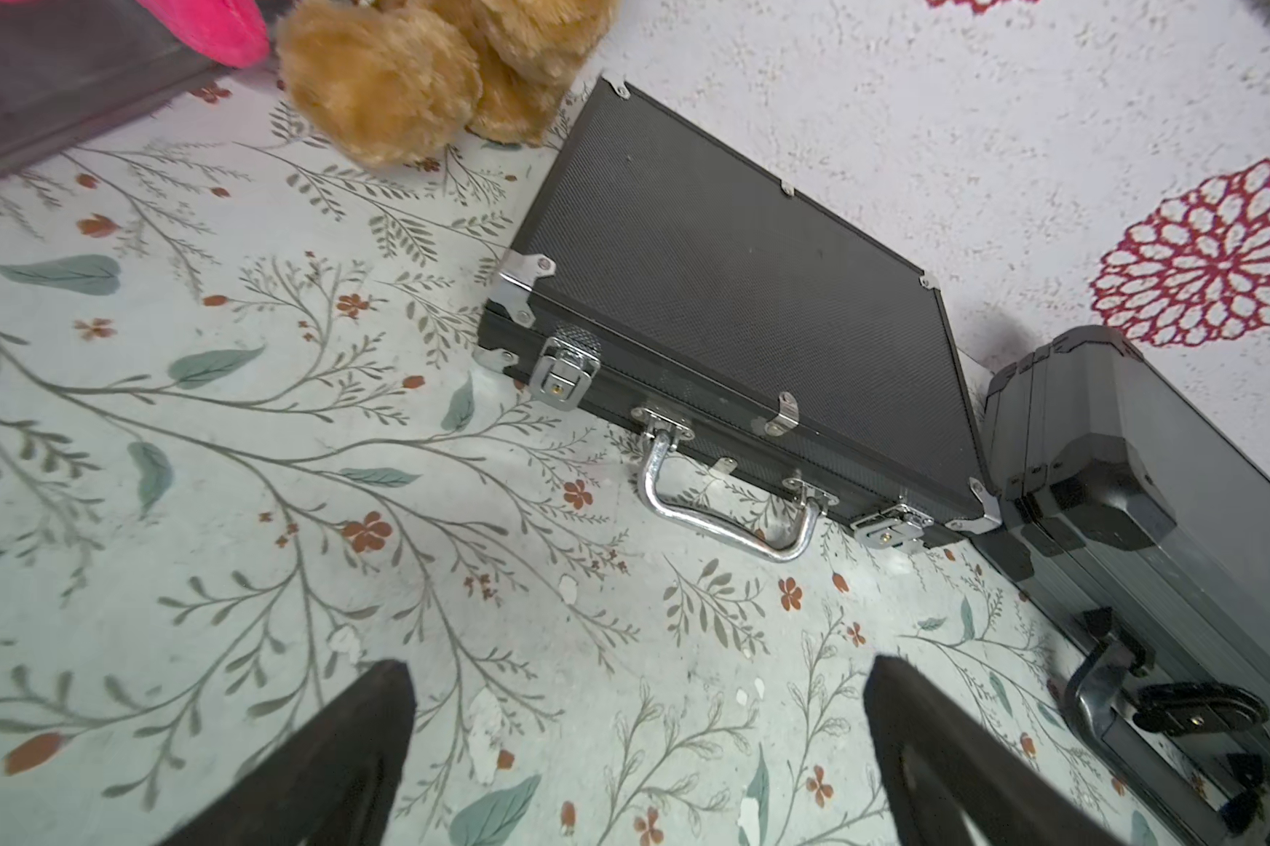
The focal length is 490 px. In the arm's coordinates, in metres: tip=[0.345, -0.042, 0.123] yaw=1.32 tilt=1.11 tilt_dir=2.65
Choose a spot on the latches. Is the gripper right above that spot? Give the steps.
Latches: at (564, 366)
Where the gripper would land: (521, 717)
Gap right in the image ≈ -0.007 m (as if seen from straight overhead; perspective puts the point's pixel right of the landing spot)
Gap up in the image ≈ 0.126 m
Image right, in the arm's axes = (cos(yaw), sin(yaw)) = (cos(1.32), sin(1.32)) = (0.248, 0.969)
Image up, in the arm's axes = (-sin(yaw), cos(yaw)) = (-0.969, 0.248)
Move = gap right × image right + gap up × image up = -0.007 × (0.248, 0.969) + 0.126 × (-0.969, 0.248) = (-0.124, 0.024) m
Goal = tip + move = (0.345, -0.042) + (-0.124, 0.024) = (0.221, -0.018) m
Distance to move = √((-0.124)² + 0.024²) = 0.126 m
Lined up (within 0.02 m)? 0.126 ≥ 0.02, so no
